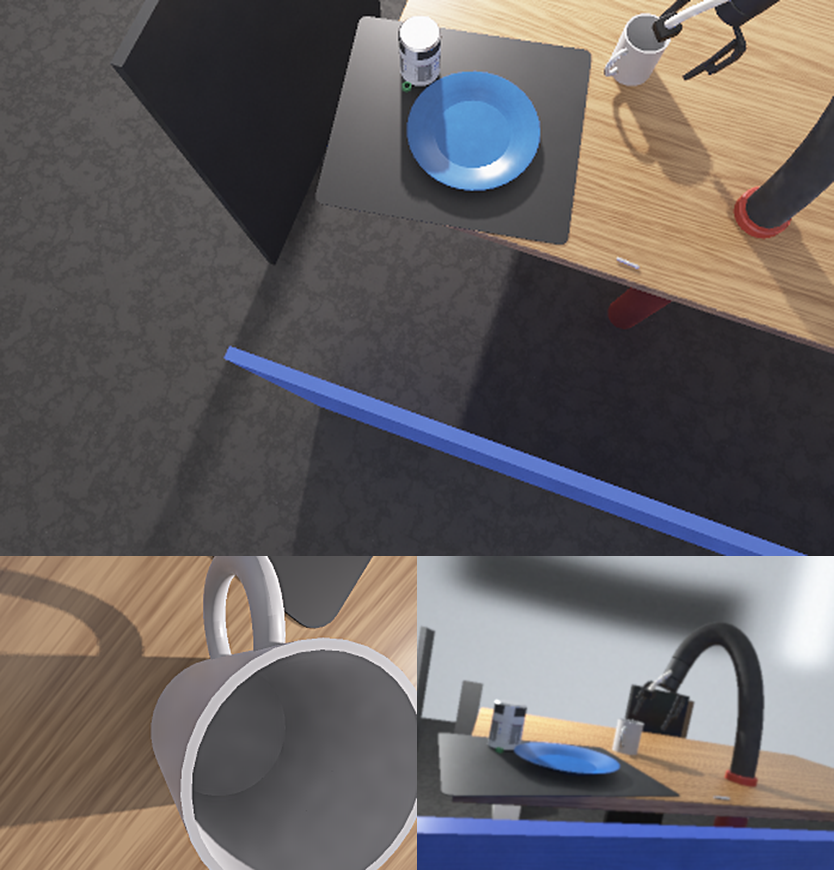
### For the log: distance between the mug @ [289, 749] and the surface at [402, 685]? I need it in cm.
About 9.3 centimetres

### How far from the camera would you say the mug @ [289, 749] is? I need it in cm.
About 19.0 centimetres

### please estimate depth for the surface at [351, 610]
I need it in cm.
About 20.6 centimetres

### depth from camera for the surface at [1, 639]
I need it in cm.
About 16.3 centimetres

